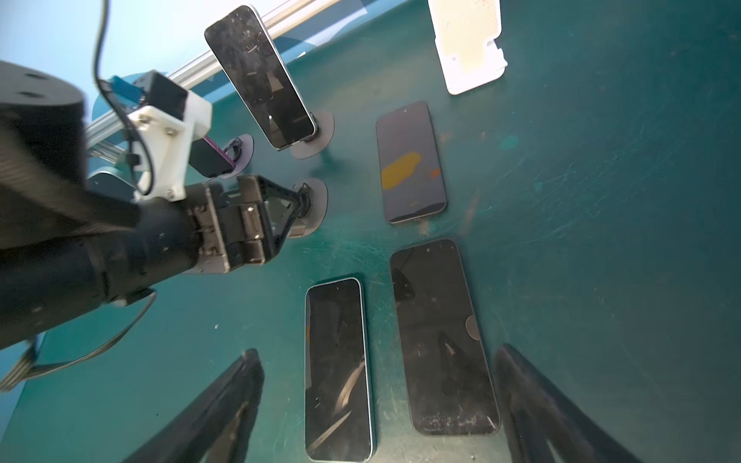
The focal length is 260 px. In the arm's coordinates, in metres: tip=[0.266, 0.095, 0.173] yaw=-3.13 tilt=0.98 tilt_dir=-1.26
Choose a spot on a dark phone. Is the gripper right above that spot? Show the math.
Dark phone: at (442, 336)
Spot straight below the gripper: (443, 353)
Gap right in the image ≈ 0.000 m
Gap up in the image ≈ 0.013 m
Image right, in the arm's axes = (cos(yaw), sin(yaw)) = (cos(-3.13), sin(-3.13)) = (-1.000, -0.012)
Image up, in the arm's axes = (-sin(yaw), cos(yaw)) = (0.012, -1.000)
Move = gap right * image right + gap up * image up = 0.000 * (-1.000, -0.012) + 0.013 * (0.012, -1.000) = (0.000, -0.013) m
Goal = tip + move = (0.266, 0.095) + (0.000, -0.013) = (0.266, 0.082) m
Length of the move = sqrt(0.000^2 + (-0.013)^2) = 0.013 m
Lined up (within 0.02 m)? 0.013 < 0.02, so yes
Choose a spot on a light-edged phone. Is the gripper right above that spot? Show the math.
Light-edged phone: at (338, 369)
Spot straight below the gripper: (443, 353)
Gap right in the image ≈ -0.104 m
Gap up in the image ≈ -0.013 m
Image right, in the arm's axes = (cos(yaw), sin(yaw)) = (cos(-3.13), sin(-3.13)) = (-1.000, -0.012)
Image up, in the arm's axes = (-sin(yaw), cos(yaw)) = (0.012, -1.000)
Move = gap right * image right + gap up * image up = -0.104 * (-1.000, -0.012) + (-0.013) * (0.012, -1.000) = (0.104, 0.014) m
Goal = tip + move = (0.266, 0.095) + (0.104, 0.014) = (0.370, 0.109) m
Length of the move = sqrt(0.104^2 + 0.014^2) = 0.105 m
Lined up (within 0.02 m)? 0.105 >= 0.02, so no
